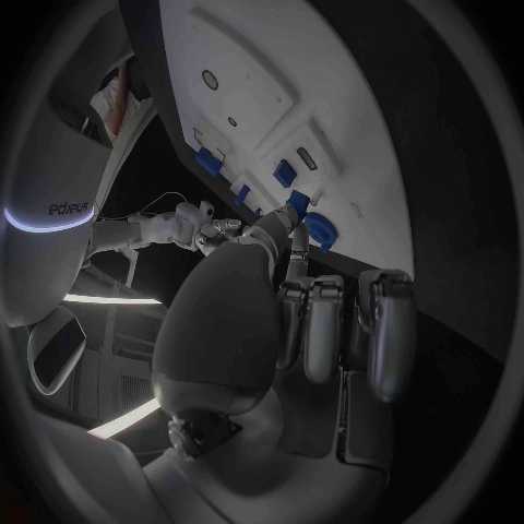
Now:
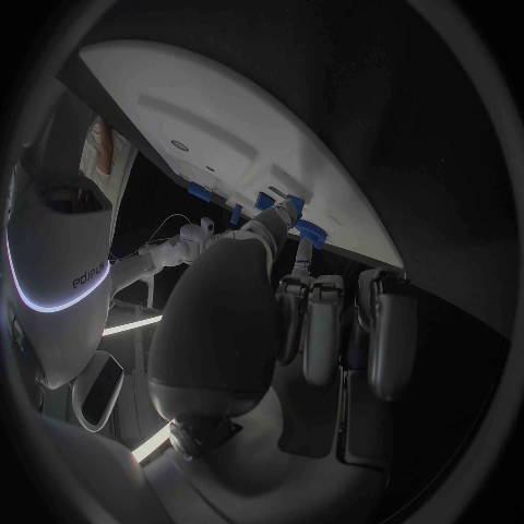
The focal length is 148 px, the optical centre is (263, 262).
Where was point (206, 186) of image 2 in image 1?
[218, 152]
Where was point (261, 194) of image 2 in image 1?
[282, 163]
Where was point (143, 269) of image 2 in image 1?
[129, 238]
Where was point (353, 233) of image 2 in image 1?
[371, 230]
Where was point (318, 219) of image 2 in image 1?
[334, 211]
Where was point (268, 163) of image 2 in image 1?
[306, 116]
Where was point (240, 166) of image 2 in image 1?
[274, 113]
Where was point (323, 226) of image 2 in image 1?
[337, 222]
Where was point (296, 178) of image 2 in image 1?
[332, 142]
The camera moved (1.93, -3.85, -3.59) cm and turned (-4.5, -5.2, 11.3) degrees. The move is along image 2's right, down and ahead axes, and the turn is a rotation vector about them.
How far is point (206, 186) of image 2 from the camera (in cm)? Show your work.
Match in image 1: (218, 152)
Lens distortion: too large to triangulate
Depth by eye ≈ 23.9 cm
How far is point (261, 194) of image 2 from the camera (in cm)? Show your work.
Match in image 1: (282, 163)
Lens distortion: too large to triangulate
Depth by eye ≈ 18.0 cm
